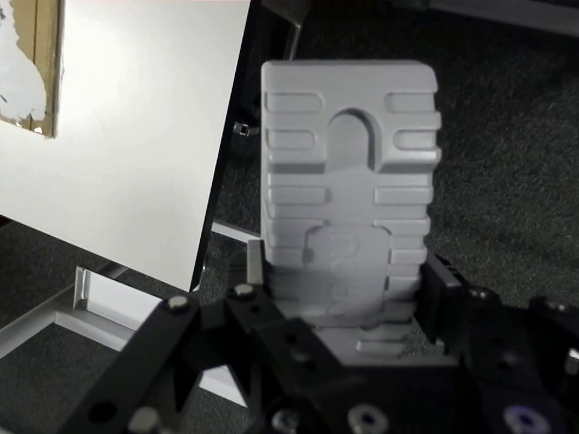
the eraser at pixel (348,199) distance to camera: 0.145 m
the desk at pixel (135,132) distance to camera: 0.433 m
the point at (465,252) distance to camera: 1.144 m
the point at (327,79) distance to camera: 0.136 m
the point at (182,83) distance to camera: 0.404 m
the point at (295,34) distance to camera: 1.078 m
